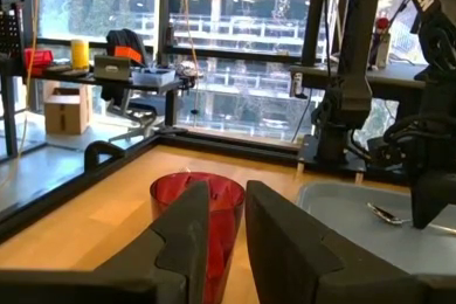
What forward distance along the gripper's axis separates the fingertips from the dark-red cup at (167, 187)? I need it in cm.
I'd say 24.4 centimeters.

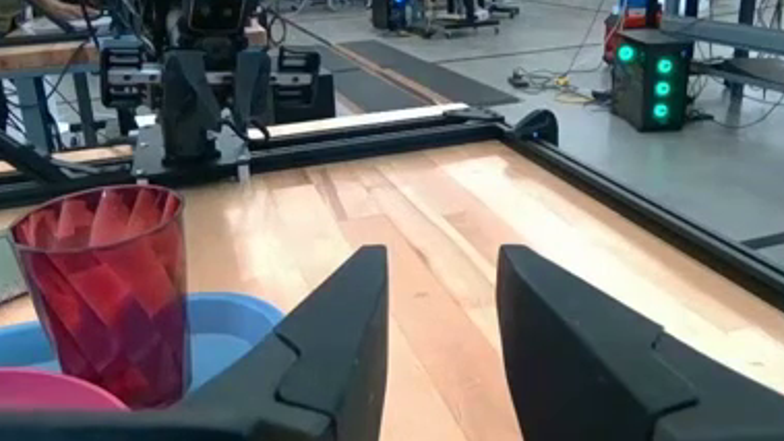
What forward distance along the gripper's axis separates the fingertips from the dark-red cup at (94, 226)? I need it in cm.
I'd say 24.5 centimeters.

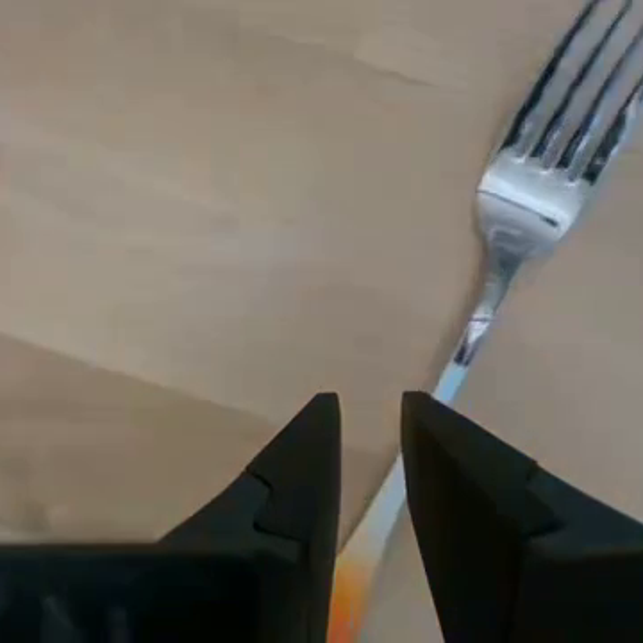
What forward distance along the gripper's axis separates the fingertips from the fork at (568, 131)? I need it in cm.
I'd say 6.1 centimeters.

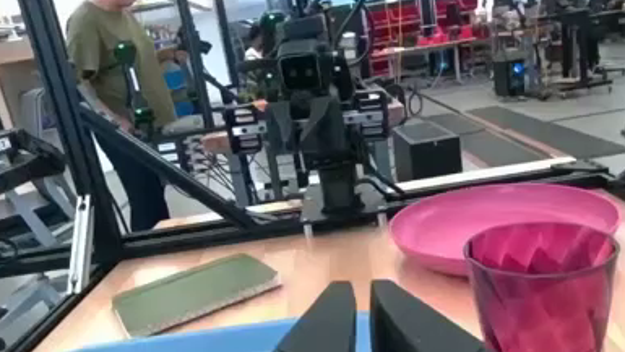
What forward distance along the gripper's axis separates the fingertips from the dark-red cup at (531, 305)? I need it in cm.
I'd say 16.0 centimeters.

